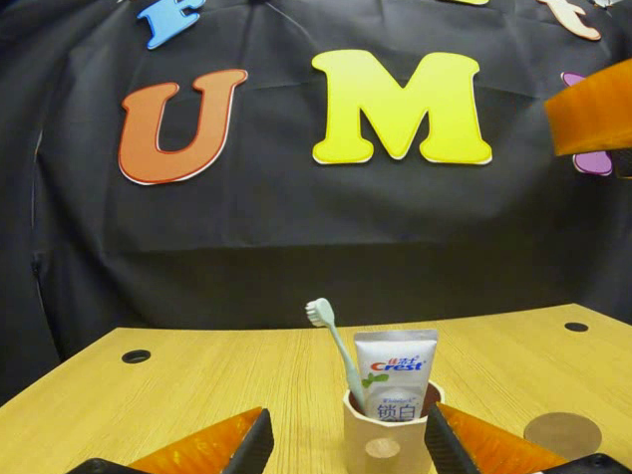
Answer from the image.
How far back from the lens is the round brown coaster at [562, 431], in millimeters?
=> about 242 mm
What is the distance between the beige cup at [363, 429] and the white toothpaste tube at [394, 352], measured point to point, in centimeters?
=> about 7.2 cm
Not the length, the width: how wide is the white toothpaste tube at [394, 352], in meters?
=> about 0.038 m
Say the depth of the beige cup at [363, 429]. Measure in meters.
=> about 0.185 m
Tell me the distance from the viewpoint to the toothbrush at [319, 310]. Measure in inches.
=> about 7.9 in
